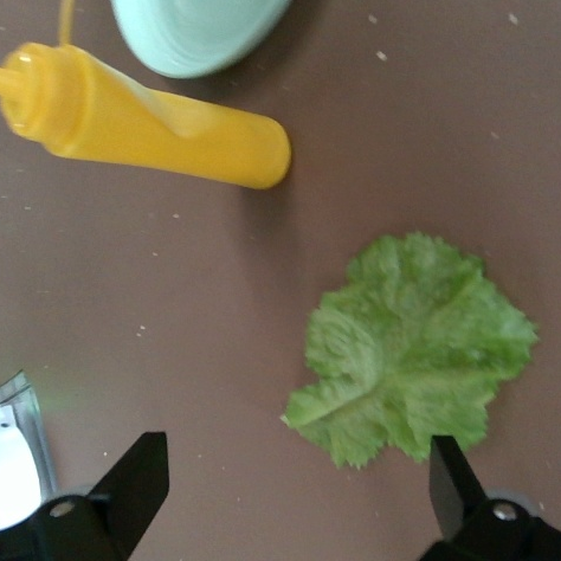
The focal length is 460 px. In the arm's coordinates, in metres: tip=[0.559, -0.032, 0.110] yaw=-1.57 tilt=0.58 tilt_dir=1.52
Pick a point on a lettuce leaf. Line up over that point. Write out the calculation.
Lettuce leaf: pixel (413, 347)
Going straight down, the gripper lands at: (414, 374)
Gap right in the image: about -0.002 m
Gap up in the image: about 0.015 m
Image right, in the arm's axes = (cos(yaw), sin(yaw)) = (cos(-1.57), sin(-1.57)) = (0.001, -1.000)
Image up, in the arm's axes = (-sin(yaw), cos(yaw)) = (1.000, 0.001)
Move = gap right * image right + gap up * image up = -0.002 * (0.001, -1.000) + 0.015 * (1.000, 0.001) = (0.015, 0.002) m
New position = tip + move = (0.559, -0.032) + (0.015, 0.002) = (0.574, -0.030) m
Length of the move = sqrt(0.015^2 + 0.002^2) = 0.015 m
Lined up before the move (within 0.02 m)? 0.015 < 0.02, so yes
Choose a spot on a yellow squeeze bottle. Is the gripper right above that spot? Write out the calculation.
Yellow squeeze bottle: pixel (63, 100)
Going straight down, the gripper lands at: (414, 374)
Gap right in the image: about -0.098 m
Gap up in the image: about 0.131 m
Image right, in the arm's axes = (cos(yaw), sin(yaw)) = (cos(-1.57), sin(-1.57)) = (0.001, -1.000)
Image up, in the arm's axes = (-sin(yaw), cos(yaw)) = (1.000, 0.001)
Move = gap right * image right + gap up * image up = -0.098 * (0.001, -1.000) + 0.131 * (1.000, 0.001) = (0.131, 0.098) m
New position = tip + move = (0.559, -0.032) + (0.131, 0.098) = (0.690, 0.066) m
Length of the move = sqrt(0.131^2 + 0.098^2) = 0.164 m
Lined up (within 0.02 m)? 0.164 >= 0.02, so no
